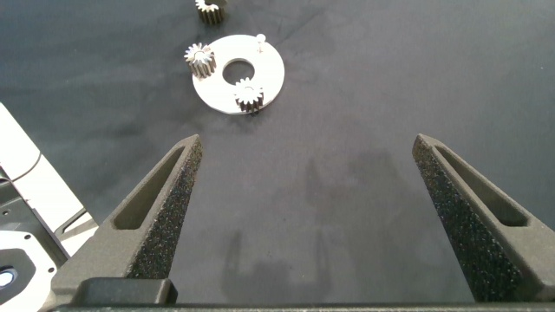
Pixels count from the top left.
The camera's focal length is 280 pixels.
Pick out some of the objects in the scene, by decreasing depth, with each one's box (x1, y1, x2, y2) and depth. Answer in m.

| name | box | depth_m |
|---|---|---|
| round metal plate | [193, 35, 284, 114] | 0.424 |
| small metal gear | [184, 43, 216, 78] | 0.395 |
| small metal gear | [234, 78, 264, 113] | 0.387 |

